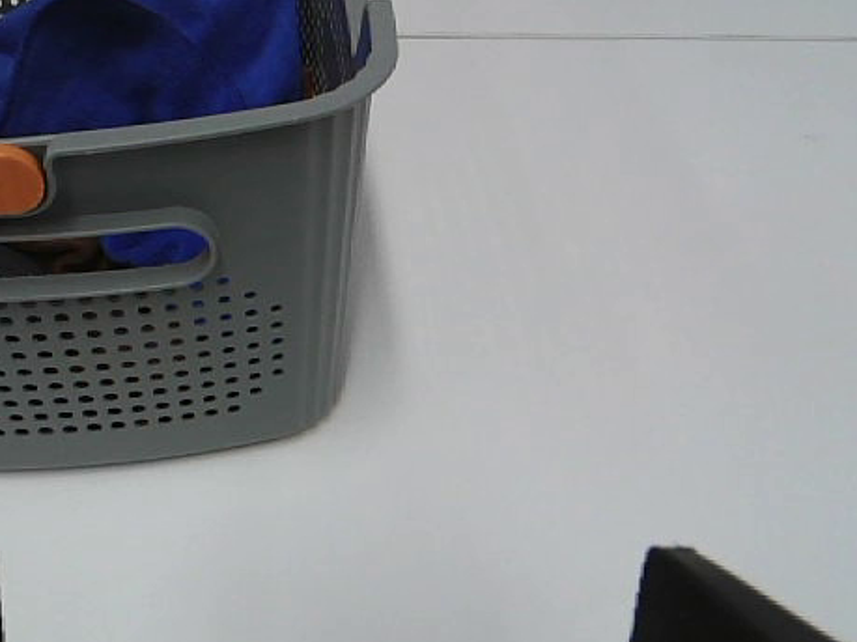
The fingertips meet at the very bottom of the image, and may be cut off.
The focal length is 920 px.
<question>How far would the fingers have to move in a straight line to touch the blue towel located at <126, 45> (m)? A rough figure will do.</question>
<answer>0.41</answer>
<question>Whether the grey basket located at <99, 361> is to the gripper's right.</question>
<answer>no</answer>
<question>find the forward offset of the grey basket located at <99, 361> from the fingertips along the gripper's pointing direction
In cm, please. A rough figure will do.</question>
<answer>24</answer>
